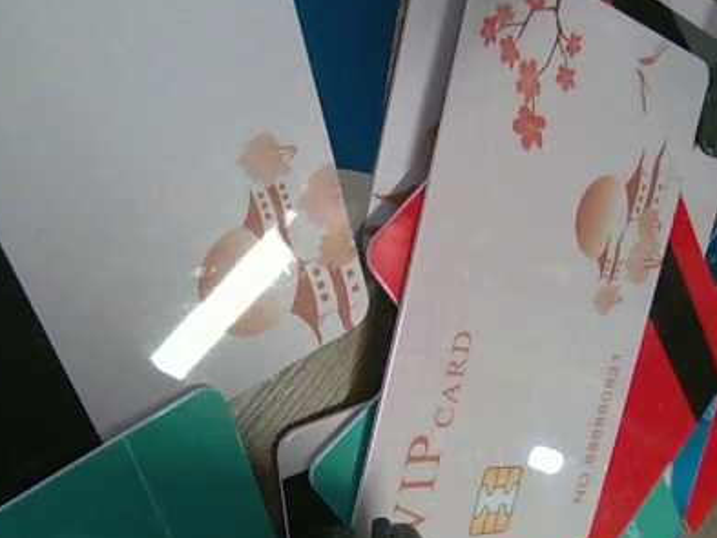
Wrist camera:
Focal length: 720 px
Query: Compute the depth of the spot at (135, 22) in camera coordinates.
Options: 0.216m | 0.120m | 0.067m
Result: 0.067m
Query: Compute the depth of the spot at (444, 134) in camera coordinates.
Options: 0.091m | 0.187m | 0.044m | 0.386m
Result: 0.091m
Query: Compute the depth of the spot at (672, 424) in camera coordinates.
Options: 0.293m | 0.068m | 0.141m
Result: 0.141m
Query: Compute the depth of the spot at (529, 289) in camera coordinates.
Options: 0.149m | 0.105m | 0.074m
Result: 0.105m
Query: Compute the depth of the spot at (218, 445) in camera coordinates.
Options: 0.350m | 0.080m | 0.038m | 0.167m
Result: 0.080m
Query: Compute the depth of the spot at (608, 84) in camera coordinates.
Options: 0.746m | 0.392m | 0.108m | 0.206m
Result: 0.108m
